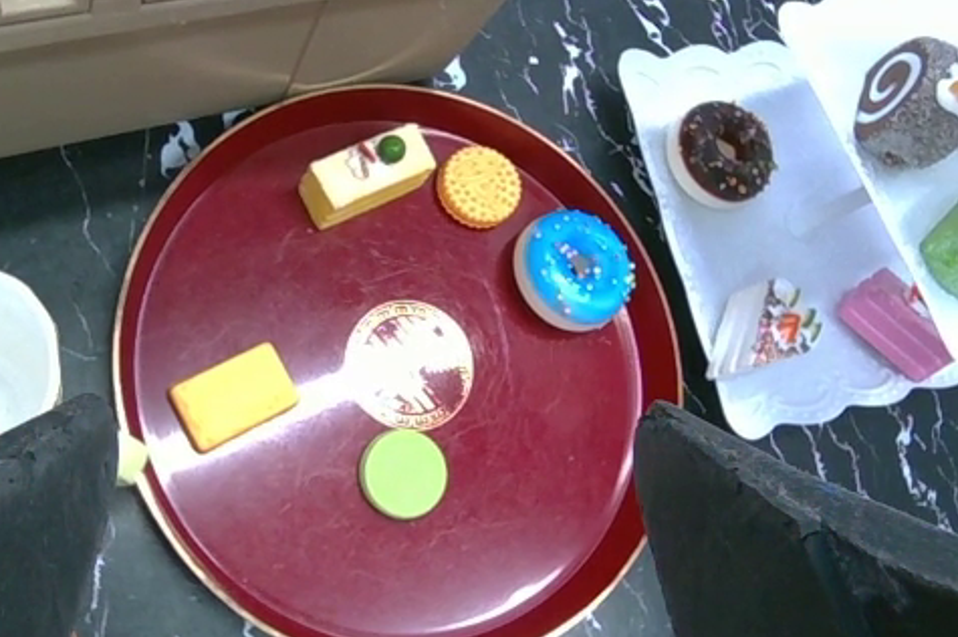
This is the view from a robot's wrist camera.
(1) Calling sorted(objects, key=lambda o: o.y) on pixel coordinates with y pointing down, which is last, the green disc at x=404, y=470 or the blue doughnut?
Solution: The green disc
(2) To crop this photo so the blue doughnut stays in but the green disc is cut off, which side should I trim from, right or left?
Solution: Left
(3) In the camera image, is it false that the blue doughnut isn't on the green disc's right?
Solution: Yes
